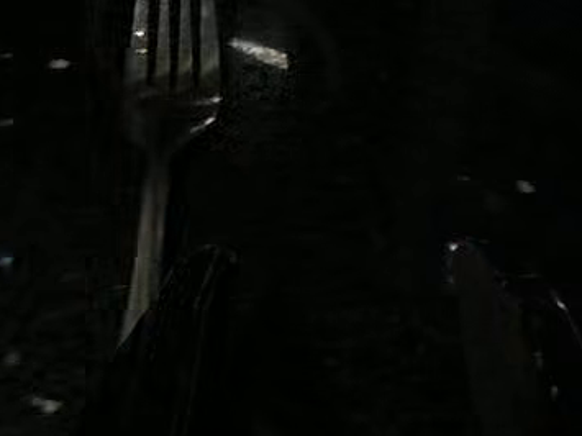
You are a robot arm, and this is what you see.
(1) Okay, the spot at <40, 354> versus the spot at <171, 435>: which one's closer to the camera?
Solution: the spot at <171, 435>
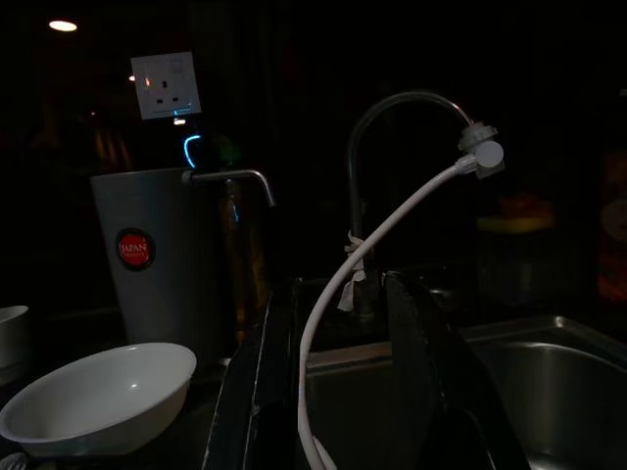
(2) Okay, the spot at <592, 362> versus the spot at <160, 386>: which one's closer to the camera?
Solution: the spot at <160, 386>
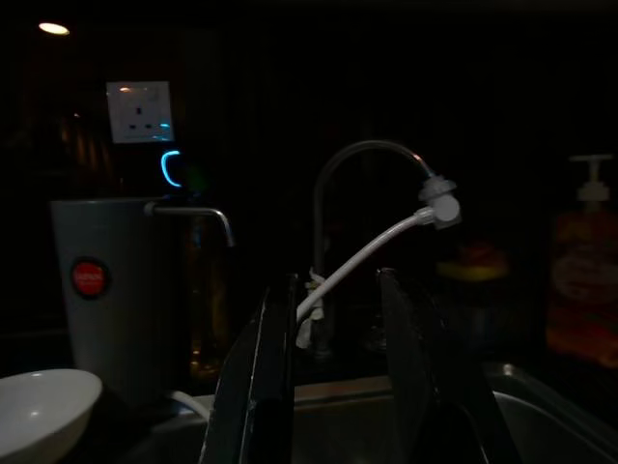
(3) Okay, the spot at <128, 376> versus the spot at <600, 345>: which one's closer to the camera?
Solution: the spot at <128, 376>
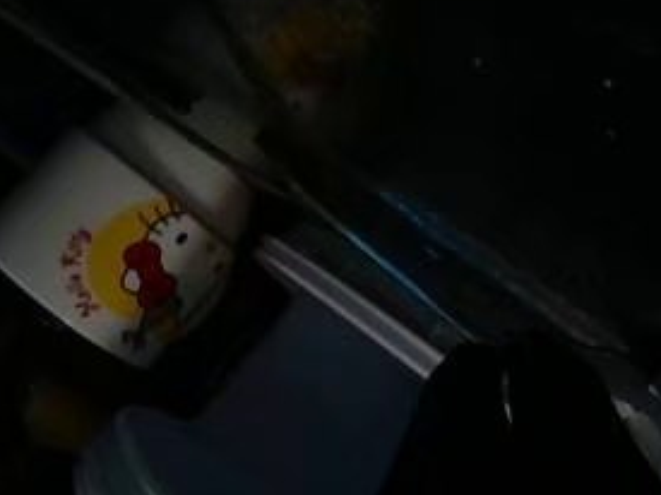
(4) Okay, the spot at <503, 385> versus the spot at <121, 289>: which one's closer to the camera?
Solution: the spot at <503, 385>
